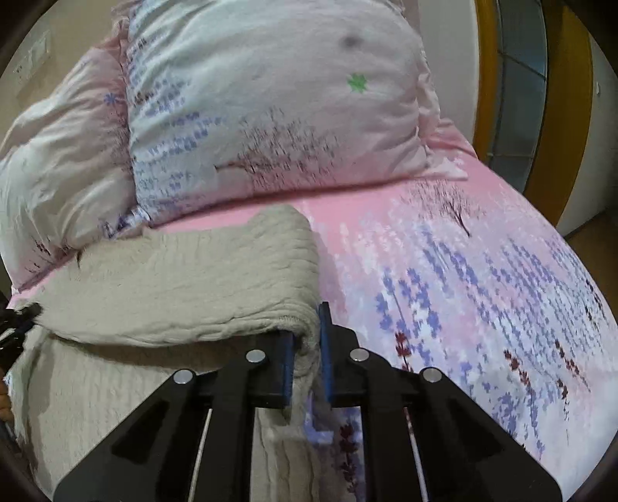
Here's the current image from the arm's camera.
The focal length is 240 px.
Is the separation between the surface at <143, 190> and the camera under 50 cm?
Yes
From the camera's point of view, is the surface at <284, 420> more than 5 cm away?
Yes
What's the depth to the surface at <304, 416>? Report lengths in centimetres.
Depth: 11.5 cm.
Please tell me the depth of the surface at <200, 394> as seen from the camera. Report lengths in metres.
About 0.062 m from the camera.
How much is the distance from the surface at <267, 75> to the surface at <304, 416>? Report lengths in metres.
Looks like 0.285 m.
